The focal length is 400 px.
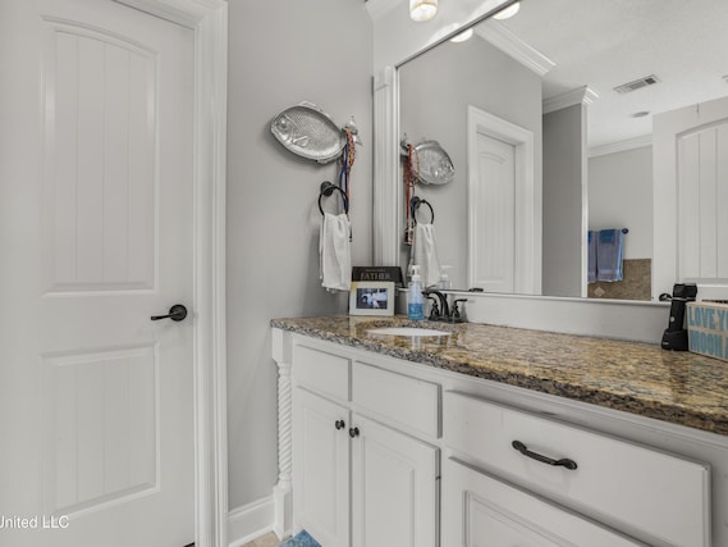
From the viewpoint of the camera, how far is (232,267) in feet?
5.36

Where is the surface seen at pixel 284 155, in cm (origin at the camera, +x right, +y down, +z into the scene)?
(-35, -52, 178)

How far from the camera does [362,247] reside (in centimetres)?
206

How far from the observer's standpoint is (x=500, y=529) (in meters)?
0.89

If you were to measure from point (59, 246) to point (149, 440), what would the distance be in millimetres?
763

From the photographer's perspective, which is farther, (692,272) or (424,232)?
(424,232)

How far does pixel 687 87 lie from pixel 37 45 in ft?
6.56

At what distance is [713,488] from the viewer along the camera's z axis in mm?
623

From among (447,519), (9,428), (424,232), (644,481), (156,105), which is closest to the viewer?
(644,481)

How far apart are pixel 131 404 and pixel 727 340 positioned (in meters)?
1.79

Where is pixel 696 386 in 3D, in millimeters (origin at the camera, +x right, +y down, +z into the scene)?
(614, 208, 738)

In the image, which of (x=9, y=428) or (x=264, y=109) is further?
(x=264, y=109)

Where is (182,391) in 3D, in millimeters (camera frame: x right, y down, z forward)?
(-713, 462, 1579)

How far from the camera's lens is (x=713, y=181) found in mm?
1092

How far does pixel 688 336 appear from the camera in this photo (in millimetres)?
1033

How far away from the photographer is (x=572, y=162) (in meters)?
1.39

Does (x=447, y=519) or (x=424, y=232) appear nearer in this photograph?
(x=447, y=519)

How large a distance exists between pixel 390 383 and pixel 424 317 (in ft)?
2.10

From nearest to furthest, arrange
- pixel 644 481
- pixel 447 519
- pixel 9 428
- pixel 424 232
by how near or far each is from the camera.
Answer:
pixel 644 481, pixel 447 519, pixel 9 428, pixel 424 232

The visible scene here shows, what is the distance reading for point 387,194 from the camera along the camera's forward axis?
2.01m

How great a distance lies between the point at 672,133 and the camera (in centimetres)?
116

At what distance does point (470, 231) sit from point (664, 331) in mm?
801

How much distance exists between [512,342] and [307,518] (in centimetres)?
102
